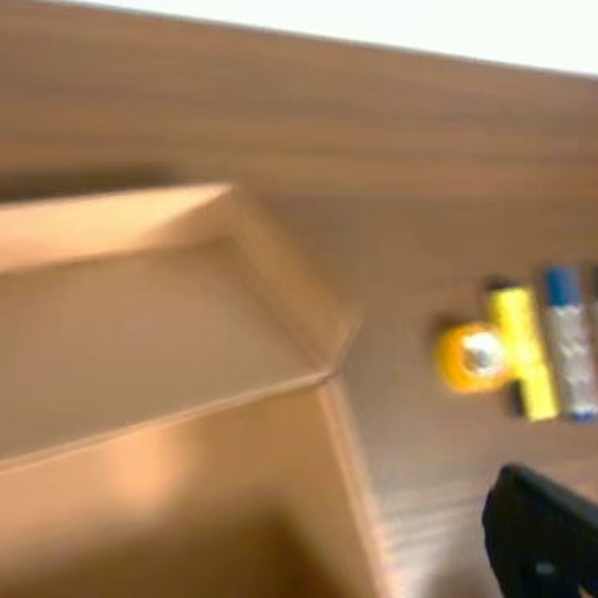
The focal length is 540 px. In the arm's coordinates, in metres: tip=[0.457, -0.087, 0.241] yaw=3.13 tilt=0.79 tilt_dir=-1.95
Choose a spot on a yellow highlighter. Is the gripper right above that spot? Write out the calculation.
Yellow highlighter: at (510, 301)
Where the gripper would land: (87, 458)
Gap right in the image ≈ 0.341 m
Gap up in the image ≈ 0.130 m
Image right, in the arm's axes = (cos(yaw), sin(yaw)) = (cos(3.13), sin(3.13)) = (-1.000, 0.012)
Image up, in the arm's axes = (-sin(yaw), cos(yaw)) = (-0.012, -1.000)
Move = gap right × image right + gap up × image up = 0.341 × (-1.000, 0.012) + 0.130 × (-0.012, -1.000) = (-0.343, -0.126) m
Target = tip + move = (0.457, -0.087) + (-0.343, -0.126) = (0.114, -0.213) m
Length of the move = √((-0.343)² + (-0.126)²) = 0.365 m
Lined up (within 0.02 m)? 0.365 ≥ 0.02, so no
